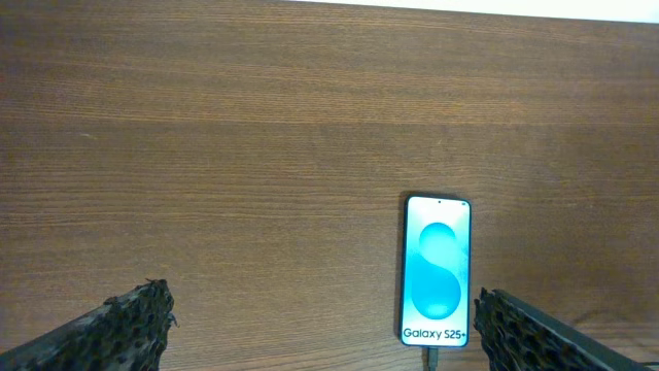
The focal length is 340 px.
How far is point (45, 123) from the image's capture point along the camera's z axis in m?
0.34

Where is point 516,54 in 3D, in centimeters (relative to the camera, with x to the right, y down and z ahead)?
(23.9, -16.9, 42.5)

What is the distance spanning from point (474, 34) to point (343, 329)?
0.39 metres

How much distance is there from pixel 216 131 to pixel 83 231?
0.16 metres

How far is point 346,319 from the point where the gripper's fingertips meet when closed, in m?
0.28

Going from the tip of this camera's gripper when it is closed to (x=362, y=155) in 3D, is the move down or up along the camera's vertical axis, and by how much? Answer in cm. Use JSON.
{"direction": "up", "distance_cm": 6.9}

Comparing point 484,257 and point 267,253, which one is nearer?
point 267,253

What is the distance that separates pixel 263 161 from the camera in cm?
36.2

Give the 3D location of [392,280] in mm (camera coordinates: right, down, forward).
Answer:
(68, 103, 363)

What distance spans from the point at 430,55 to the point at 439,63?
14mm

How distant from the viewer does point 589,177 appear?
1.361ft

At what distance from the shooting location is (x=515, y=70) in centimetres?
42.1

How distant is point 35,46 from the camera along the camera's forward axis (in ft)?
1.14

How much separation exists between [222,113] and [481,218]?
1.035 feet

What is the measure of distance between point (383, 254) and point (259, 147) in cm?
17.7

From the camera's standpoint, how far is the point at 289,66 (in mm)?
381

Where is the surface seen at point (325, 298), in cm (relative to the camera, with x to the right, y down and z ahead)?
(-0.5, 11.8, 35.1)

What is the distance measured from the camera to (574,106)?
42.6 cm

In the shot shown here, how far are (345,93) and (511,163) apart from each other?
217 millimetres

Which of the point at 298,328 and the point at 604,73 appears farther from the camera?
the point at 604,73

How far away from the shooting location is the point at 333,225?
0.36 meters

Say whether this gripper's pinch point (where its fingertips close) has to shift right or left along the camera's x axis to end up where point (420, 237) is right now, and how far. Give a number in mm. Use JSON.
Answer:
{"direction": "right", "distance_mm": 100}

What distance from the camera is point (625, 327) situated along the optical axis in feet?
1.29

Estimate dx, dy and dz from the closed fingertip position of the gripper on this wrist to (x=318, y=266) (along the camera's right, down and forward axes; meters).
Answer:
(-0.011, 0.051, 0.259)

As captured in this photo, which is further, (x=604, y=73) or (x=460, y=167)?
(x=604, y=73)
